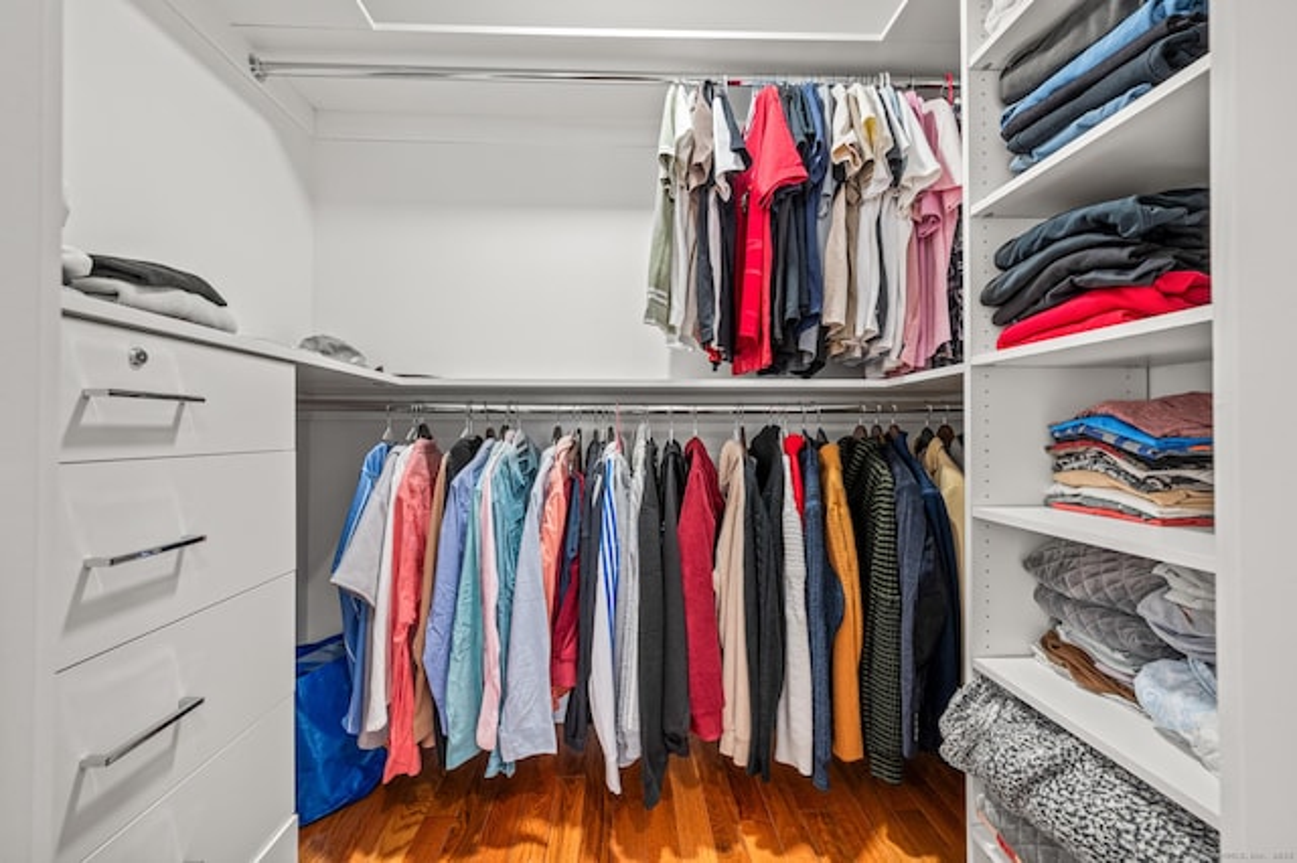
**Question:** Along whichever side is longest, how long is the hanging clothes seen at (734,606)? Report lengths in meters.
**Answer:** approximately 0.74 meters

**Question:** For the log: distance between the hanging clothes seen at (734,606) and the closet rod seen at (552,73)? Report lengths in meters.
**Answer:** approximately 1.44 meters

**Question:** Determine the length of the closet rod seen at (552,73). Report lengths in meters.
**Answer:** approximately 1.81 meters

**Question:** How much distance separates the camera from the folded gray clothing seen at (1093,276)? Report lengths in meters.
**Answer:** approximately 1.15 meters

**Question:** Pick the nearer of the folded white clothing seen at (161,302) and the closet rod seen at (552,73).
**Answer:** the folded white clothing

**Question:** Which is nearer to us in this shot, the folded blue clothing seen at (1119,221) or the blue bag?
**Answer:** the folded blue clothing

